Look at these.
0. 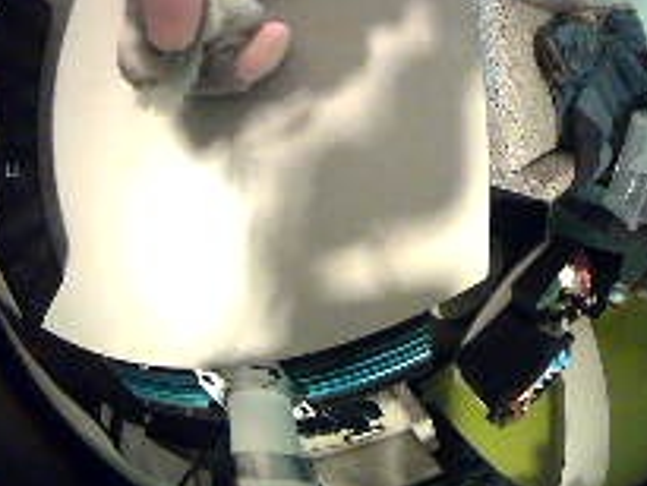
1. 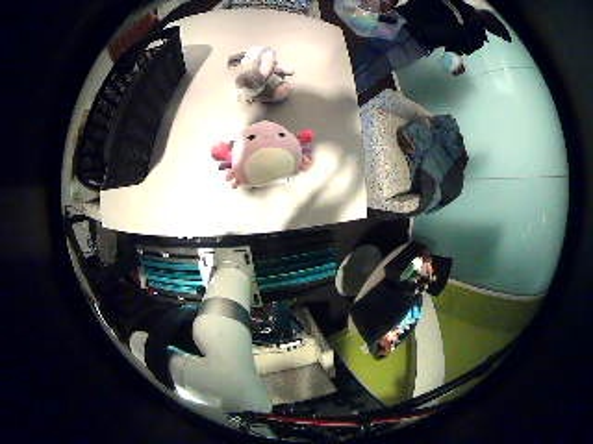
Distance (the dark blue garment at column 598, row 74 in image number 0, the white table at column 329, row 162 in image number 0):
1152 millimetres
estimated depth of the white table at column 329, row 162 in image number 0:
201 millimetres
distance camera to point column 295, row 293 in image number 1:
353 millimetres
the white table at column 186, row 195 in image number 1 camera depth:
219 millimetres
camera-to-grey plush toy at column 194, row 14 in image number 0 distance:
75 millimetres
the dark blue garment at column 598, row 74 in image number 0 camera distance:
340 millimetres
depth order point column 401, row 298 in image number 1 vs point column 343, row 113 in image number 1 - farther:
point column 401, row 298 in image number 1
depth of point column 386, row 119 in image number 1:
882 millimetres
